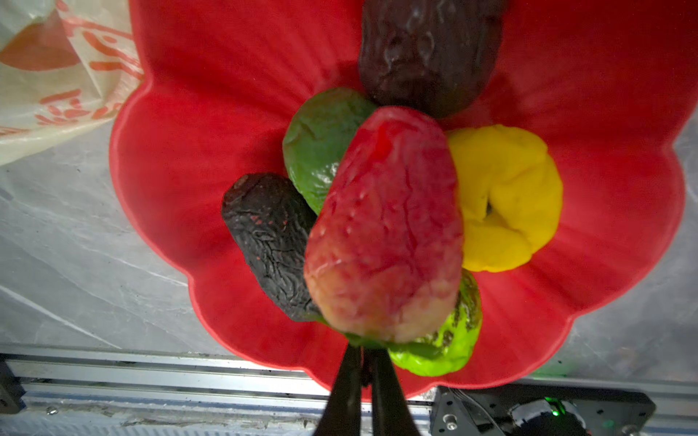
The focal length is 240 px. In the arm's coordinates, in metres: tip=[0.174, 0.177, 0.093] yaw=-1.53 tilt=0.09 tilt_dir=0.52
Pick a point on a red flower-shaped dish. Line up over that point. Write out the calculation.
Red flower-shaped dish: pixel (594, 80)
Going straight down, the gripper lands at: (365, 239)
Error right in the picture: about 0.100 m
Error up in the picture: about 0.094 m
Picture right, in the arm's axes = (cos(yaw), sin(yaw)) = (cos(-1.53), sin(-1.53)) = (0.041, -0.999)
Picture up, in the arm's axes = (-sin(yaw), cos(yaw)) = (0.999, 0.041)
Move = error right * picture right + error up * picture up = 0.100 * (0.041, -0.999) + 0.094 * (0.999, 0.041) = (0.098, -0.096) m
New position = tip + move = (0.174, 0.177) + (0.098, -0.096) = (0.272, 0.081) m
Length of the move = sqrt(0.098^2 + (-0.096)^2) = 0.137 m
Lined up before the move (within 0.02 m)? 0.137 >= 0.02, so no
